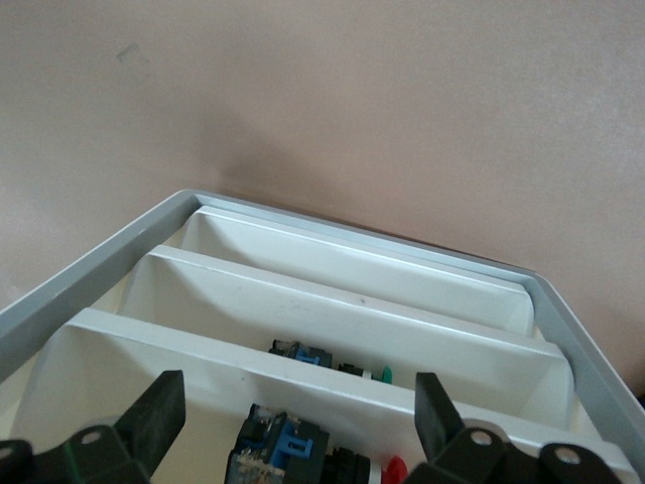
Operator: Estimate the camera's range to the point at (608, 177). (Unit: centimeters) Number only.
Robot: 26
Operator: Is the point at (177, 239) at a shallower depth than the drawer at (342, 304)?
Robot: No.
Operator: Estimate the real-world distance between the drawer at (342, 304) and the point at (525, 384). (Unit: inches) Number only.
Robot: 5
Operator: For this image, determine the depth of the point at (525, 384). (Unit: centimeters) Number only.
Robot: 23
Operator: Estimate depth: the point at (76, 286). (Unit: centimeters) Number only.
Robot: 18
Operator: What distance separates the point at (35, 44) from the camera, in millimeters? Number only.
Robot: 290
